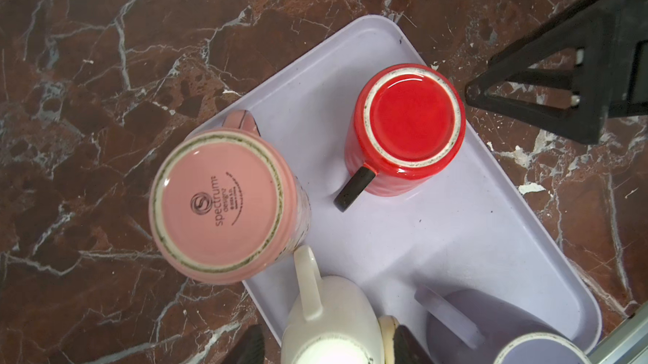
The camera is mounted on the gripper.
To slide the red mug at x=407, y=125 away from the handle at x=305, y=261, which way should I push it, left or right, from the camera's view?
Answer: right
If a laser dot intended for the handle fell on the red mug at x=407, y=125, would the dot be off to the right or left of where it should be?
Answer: right
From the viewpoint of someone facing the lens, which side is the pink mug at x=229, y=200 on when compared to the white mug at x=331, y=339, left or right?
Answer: right
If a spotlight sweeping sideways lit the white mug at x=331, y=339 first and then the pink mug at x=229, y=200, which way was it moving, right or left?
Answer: left
